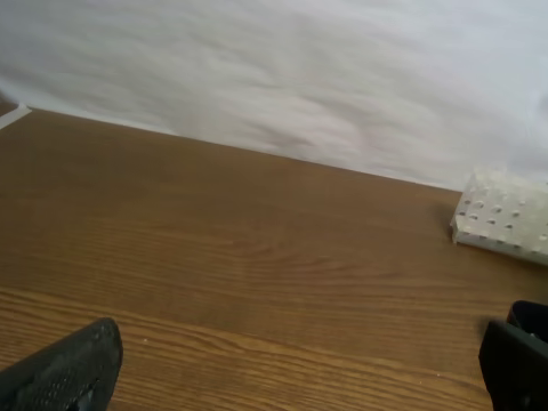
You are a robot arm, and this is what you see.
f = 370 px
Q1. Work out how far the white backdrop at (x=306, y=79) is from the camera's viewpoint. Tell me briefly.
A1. 57.5 cm from the camera.

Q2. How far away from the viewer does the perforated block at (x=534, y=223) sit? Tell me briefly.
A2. Roughly 43.2 cm.

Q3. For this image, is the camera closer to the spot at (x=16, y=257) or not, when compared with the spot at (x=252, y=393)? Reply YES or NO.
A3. NO.

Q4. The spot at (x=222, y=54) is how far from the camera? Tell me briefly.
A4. 57.4 cm, roughly.

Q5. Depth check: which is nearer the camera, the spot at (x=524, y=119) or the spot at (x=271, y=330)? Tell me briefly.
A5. It's the spot at (x=271, y=330).

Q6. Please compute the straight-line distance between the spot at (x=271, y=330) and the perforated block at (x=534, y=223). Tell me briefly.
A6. Around 35.3 cm, point to point.

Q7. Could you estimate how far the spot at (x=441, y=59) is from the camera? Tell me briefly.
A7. Around 52.9 cm.

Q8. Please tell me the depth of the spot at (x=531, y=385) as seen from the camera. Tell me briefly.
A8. Roughly 6.9 cm from the viewpoint.

